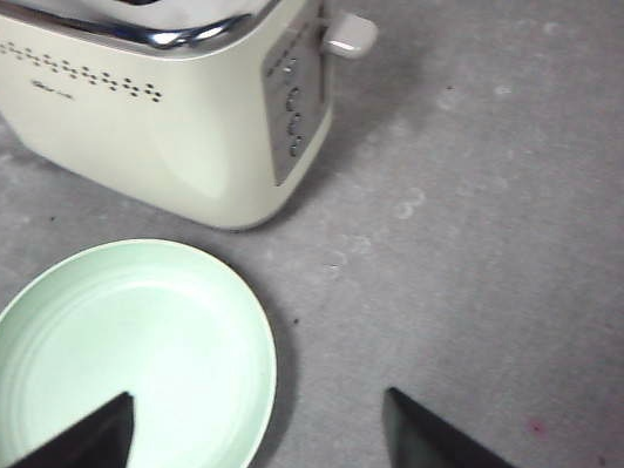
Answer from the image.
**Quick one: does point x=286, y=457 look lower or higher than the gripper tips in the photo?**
lower

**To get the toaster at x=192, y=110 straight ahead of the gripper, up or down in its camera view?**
up

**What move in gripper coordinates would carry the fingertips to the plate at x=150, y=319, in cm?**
left: 7.6, down: 8.9 and forward: 23.4

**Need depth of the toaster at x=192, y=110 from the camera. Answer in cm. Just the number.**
27.6

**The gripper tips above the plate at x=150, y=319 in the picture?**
no

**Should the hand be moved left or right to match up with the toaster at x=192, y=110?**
left

